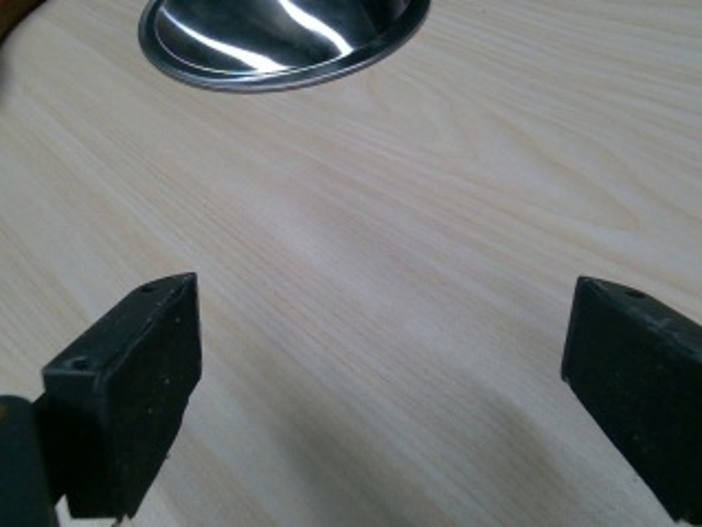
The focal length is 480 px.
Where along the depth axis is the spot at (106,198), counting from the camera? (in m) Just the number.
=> 0.174
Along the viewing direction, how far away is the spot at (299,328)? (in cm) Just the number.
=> 13.9
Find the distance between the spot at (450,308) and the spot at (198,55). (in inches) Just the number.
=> 6.5
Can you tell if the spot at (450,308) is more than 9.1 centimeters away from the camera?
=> yes
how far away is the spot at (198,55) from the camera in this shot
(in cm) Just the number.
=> 21.5
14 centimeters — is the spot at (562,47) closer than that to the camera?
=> no
